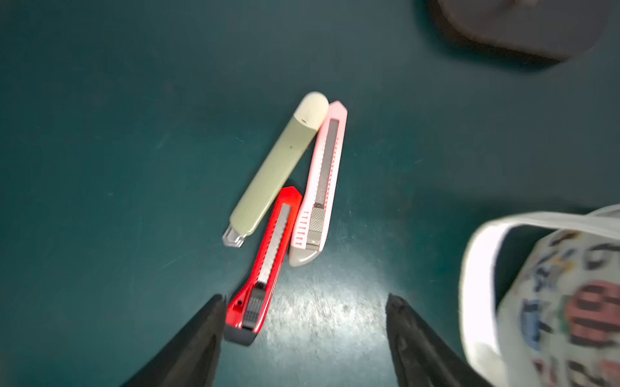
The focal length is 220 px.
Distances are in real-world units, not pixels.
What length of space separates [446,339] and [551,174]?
0.710ft

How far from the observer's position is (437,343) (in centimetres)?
6.8

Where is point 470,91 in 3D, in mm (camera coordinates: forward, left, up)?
(239, -181, 100)

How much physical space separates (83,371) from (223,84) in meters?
0.29

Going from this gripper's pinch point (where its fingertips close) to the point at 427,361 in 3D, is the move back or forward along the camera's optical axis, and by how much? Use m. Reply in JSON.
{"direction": "back", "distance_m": 0.027}

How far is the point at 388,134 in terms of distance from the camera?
231 millimetres

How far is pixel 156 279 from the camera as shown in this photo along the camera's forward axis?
211 mm

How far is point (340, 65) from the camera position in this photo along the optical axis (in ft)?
0.73

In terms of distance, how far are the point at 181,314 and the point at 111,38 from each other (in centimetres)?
25.4

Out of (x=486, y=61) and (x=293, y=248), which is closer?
(x=293, y=248)

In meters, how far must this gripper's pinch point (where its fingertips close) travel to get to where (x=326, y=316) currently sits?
0.16

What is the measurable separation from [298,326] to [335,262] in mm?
74

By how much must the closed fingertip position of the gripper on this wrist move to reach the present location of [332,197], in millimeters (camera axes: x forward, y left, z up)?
(123, -25, 42)

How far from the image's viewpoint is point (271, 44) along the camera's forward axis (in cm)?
21.6

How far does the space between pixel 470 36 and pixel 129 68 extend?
336 mm

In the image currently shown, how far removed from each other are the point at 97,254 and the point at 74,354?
0.09 meters

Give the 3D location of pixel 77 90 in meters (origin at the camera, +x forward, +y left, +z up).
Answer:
(0.198, 0.211, 0.084)

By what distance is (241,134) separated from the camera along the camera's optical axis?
21.6 centimetres

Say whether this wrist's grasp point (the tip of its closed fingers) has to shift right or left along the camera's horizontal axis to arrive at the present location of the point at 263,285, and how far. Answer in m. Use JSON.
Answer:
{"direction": "left", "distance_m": 0.043}

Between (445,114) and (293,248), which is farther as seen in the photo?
(445,114)

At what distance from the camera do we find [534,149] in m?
0.25

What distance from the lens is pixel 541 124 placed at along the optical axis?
0.25 meters

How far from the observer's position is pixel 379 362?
23.8 cm

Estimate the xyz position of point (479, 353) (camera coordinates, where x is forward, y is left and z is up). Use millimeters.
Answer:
(237, -189, -170)
